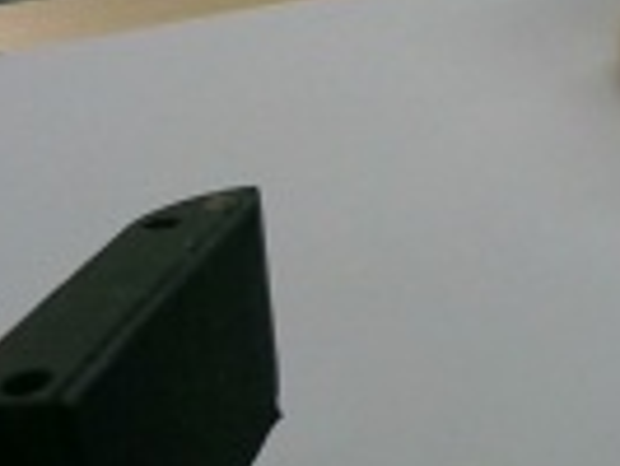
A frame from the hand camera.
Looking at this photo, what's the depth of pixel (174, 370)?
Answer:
It's roughly 84 millimeters from the lens.
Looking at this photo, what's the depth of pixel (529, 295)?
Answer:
It's roughly 288 millimeters from the lens.
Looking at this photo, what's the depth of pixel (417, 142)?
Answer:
It's roughly 359 millimeters from the lens.
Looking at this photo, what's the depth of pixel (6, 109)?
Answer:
It's roughly 393 millimeters from the lens.
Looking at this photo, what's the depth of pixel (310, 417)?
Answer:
It's roughly 259 millimeters from the lens.
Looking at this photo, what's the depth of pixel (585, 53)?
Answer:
It's roughly 410 millimeters from the lens.
